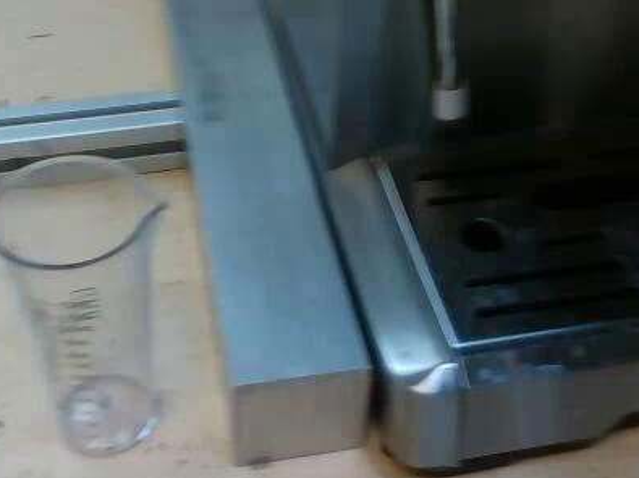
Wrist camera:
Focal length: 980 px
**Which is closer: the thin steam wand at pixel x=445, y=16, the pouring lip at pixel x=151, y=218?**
Closer: the pouring lip

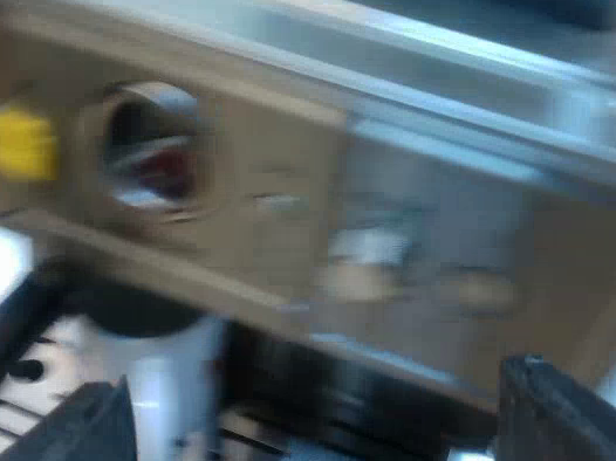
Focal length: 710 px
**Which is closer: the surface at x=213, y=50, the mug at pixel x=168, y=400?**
Closer: the surface at x=213, y=50

